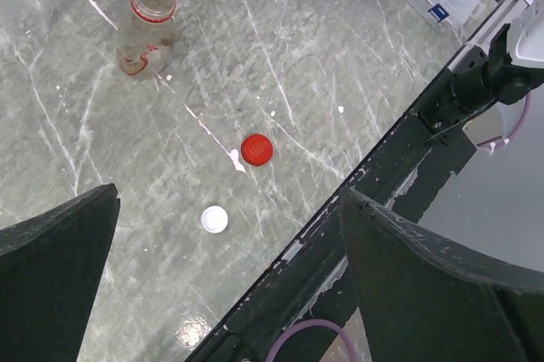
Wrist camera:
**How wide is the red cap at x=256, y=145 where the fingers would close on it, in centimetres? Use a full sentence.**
A gripper closing on the red cap at x=256, y=145 needs an opening of about 3.9 centimetres.

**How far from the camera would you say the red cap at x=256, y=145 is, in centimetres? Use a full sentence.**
The distance between the lens and the red cap at x=256, y=145 is 48.9 centimetres.

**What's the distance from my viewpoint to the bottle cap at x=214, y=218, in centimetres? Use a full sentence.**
The bottle cap at x=214, y=218 is at a depth of 45.1 centimetres.

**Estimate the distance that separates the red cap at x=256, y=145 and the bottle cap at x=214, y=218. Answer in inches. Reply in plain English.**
Straight-line distance, the red cap at x=256, y=145 to the bottle cap at x=214, y=218: 4.2 inches.

